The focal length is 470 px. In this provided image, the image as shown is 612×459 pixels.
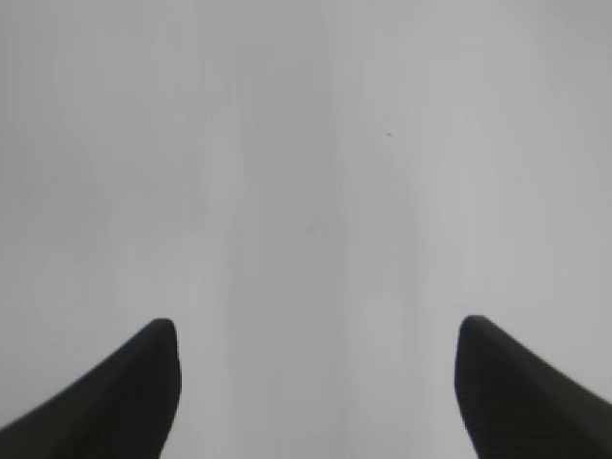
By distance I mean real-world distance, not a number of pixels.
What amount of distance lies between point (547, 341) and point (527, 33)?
16.3 centimetres

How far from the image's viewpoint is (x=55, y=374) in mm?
287

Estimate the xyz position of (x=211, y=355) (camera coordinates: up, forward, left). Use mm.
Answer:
(-72, 275, 54)

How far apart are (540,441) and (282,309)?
0.647 ft

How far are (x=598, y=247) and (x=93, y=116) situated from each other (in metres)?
0.28

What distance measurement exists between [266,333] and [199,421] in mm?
65

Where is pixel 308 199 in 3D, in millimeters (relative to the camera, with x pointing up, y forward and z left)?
(17, 262, -2)

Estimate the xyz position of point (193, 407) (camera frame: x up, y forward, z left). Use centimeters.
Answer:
(-10.2, 27.8, 6.4)

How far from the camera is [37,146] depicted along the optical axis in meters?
0.28

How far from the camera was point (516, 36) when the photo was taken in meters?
0.25

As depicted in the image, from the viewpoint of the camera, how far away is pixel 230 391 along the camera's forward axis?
276 mm

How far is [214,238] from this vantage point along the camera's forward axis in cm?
27.0

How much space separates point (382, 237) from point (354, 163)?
4.3 centimetres

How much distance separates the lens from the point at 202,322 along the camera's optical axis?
274 millimetres

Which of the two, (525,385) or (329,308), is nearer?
(525,385)

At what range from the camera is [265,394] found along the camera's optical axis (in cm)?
27.4

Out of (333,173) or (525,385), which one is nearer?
(525,385)

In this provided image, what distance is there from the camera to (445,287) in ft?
0.85

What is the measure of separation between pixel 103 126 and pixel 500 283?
236 millimetres

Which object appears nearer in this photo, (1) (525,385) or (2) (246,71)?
(1) (525,385)

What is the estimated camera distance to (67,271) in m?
0.28
